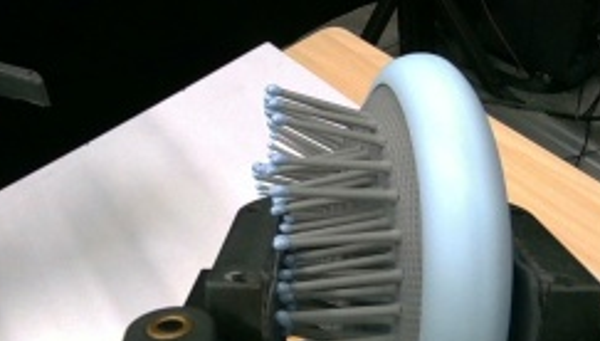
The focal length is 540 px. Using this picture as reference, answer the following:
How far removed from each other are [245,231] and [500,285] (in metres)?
0.041

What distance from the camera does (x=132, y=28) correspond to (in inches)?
44.54

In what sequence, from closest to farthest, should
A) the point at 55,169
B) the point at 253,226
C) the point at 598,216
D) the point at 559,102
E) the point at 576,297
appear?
1. the point at 576,297
2. the point at 253,226
3. the point at 598,216
4. the point at 55,169
5. the point at 559,102

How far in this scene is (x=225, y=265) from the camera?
0.077 meters

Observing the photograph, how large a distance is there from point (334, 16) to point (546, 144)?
26.27 inches

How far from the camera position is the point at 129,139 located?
23.71 inches

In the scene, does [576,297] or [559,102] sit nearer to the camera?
[576,297]

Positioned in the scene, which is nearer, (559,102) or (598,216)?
(598,216)

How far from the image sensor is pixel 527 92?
152.3 cm

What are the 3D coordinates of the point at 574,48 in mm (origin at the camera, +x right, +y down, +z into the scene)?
(707, -315, 1365)

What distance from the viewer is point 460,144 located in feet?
0.252

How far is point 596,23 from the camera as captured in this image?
138.3 centimetres

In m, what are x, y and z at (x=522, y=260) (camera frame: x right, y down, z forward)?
(0.033, 0.014, 0.078)

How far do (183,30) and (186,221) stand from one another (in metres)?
0.802

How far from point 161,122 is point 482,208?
1.876 ft

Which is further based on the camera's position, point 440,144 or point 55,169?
point 55,169

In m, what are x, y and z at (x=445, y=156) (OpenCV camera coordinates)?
(0.021, -0.002, 0.076)

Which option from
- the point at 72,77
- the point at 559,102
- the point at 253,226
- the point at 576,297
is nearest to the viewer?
the point at 576,297

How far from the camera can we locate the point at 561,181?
1.577ft

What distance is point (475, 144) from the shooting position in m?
0.077

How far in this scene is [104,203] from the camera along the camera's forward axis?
542 mm

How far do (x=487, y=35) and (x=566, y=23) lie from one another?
238 millimetres

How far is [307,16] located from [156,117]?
0.886 m
